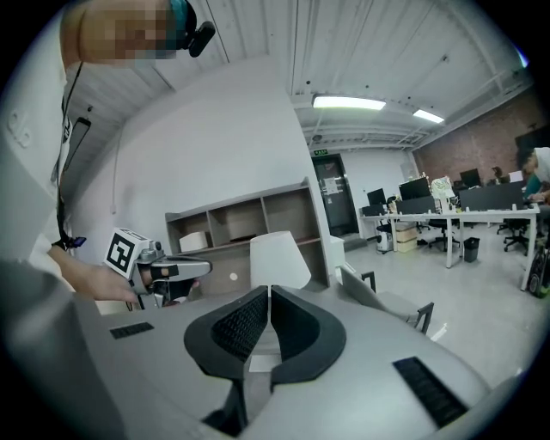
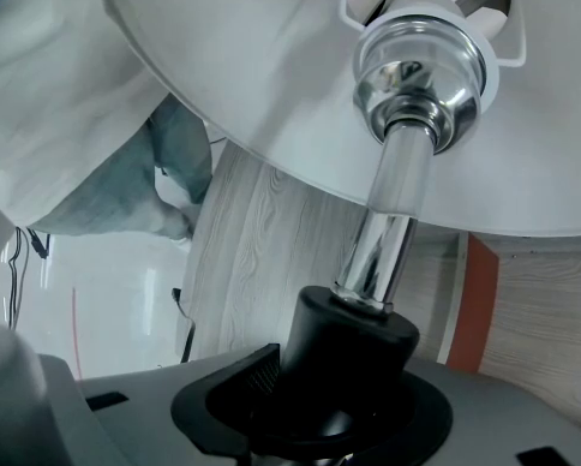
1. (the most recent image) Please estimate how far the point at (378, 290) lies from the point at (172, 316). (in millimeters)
1320
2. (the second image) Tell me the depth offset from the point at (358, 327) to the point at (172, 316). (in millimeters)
945
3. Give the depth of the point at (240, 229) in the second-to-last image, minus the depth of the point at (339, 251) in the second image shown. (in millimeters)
406
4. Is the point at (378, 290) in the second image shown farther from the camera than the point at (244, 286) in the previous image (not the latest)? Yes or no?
No.
